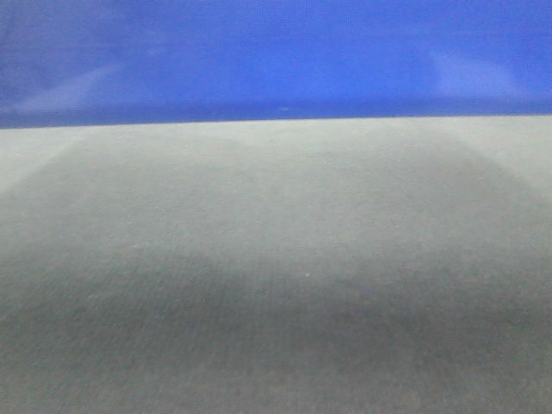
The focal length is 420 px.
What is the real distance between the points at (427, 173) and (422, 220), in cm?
12.8
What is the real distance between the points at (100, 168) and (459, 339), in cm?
47.8
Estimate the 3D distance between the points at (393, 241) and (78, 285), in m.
0.259
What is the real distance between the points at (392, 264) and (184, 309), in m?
0.164
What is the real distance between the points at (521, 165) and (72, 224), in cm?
52.7
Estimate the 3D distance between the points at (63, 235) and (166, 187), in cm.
13.5
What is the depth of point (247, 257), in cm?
35.6
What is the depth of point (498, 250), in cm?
35.0
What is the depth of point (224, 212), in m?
0.438
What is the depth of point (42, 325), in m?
0.280
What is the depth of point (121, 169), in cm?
56.3
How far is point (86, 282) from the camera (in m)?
0.326
